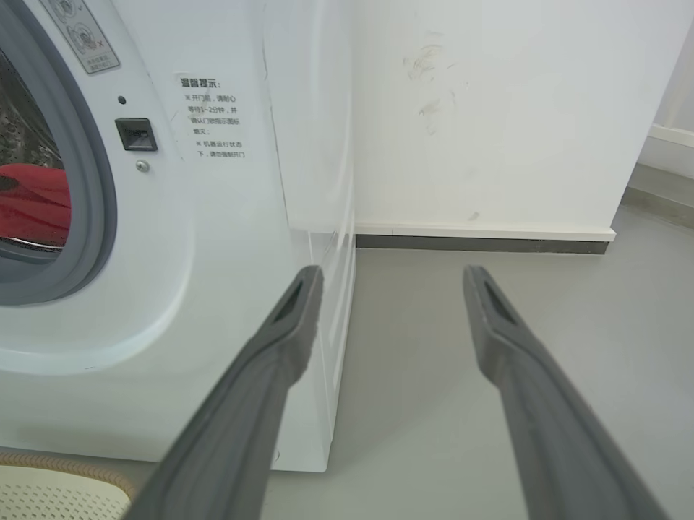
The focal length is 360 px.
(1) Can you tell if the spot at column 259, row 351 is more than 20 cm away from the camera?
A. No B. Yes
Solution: A
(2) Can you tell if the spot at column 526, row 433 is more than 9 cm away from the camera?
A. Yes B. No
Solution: B
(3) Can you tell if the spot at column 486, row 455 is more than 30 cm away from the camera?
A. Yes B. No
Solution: A
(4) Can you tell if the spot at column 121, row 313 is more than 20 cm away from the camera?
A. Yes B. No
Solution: A
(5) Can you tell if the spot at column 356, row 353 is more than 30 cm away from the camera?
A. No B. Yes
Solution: B
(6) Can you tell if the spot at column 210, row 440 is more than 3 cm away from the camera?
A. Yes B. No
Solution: A
